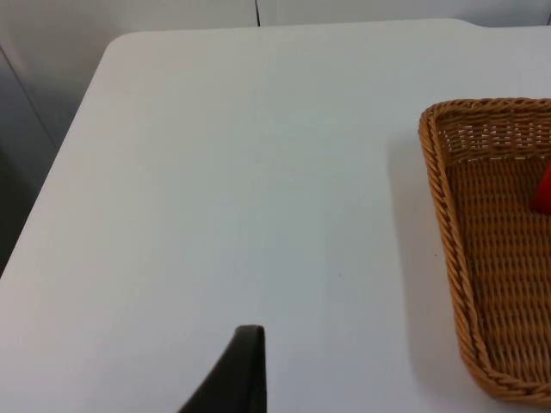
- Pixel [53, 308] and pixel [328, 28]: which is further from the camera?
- Pixel [328, 28].
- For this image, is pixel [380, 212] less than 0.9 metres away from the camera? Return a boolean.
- True
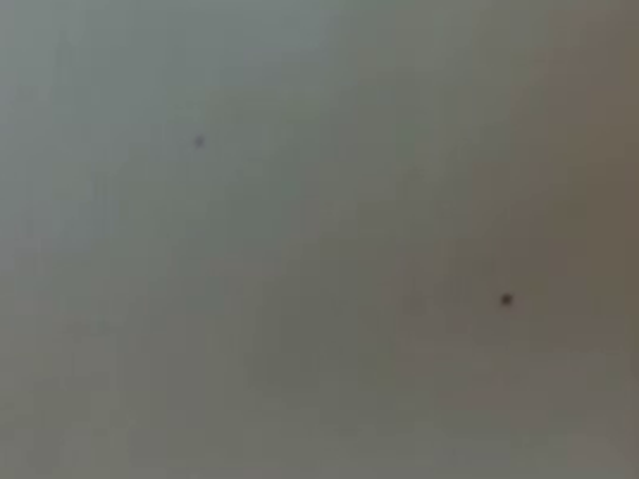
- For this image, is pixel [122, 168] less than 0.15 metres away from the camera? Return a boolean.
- True
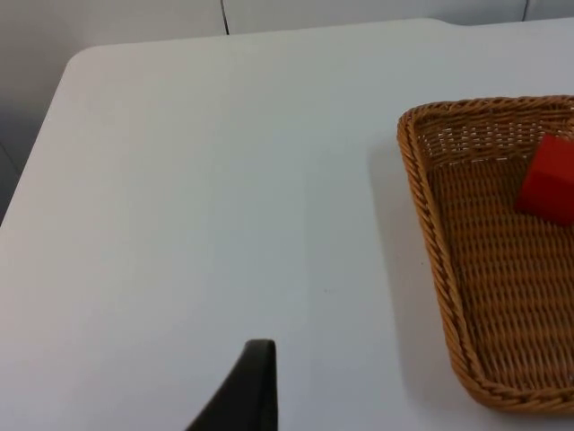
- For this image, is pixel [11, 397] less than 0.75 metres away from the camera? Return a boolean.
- True
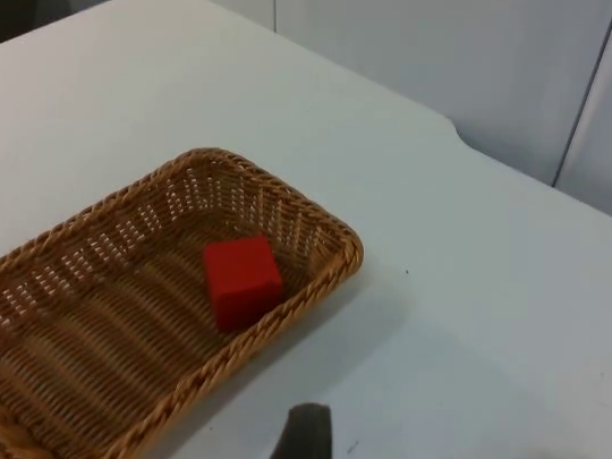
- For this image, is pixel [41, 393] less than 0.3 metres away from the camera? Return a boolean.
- False
